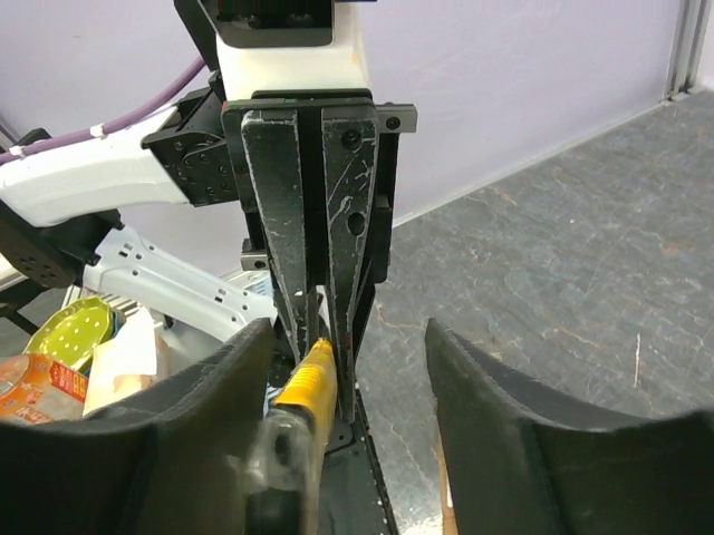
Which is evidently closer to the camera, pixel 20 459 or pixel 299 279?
pixel 20 459

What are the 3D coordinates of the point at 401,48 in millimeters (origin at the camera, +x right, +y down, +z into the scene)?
(68, -325, 640)

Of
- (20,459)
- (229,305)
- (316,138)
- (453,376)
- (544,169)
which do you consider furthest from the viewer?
(544,169)

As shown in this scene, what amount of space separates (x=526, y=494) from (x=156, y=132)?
30.1 cm

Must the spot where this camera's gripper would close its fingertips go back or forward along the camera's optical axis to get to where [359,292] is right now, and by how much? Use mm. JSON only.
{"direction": "forward", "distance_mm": 39}

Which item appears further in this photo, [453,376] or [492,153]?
[492,153]

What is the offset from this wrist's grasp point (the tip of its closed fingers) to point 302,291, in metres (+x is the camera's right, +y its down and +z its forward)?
(-0.019, -0.012, 0.025)

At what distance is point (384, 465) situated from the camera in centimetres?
50.0

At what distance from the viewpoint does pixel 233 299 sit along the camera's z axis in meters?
0.47

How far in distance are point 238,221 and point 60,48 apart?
13.43 inches

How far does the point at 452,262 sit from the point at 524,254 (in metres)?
0.10

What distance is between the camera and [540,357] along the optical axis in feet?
1.71

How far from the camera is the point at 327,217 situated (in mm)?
176

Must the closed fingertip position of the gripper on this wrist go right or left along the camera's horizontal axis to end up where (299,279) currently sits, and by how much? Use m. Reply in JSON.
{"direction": "left", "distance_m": 0.020}

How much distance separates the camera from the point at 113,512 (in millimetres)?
56

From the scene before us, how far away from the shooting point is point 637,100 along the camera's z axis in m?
0.80

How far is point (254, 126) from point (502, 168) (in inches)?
29.62

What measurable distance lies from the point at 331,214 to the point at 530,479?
0.416ft

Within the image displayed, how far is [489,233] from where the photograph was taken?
2.227 ft

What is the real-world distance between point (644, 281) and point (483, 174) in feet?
1.21

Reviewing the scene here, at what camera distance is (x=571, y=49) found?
0.70 metres

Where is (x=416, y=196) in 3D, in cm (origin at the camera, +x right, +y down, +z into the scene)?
(11.6, -13.6, 82.6)

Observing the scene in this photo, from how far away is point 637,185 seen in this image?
0.64 metres

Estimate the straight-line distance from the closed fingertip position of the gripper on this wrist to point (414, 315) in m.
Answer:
0.49

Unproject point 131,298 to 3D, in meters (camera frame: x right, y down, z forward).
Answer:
(-0.228, 0.030, 0.441)

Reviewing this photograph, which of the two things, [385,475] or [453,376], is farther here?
[385,475]

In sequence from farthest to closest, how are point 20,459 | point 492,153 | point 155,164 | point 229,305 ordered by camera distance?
point 492,153, point 229,305, point 155,164, point 20,459
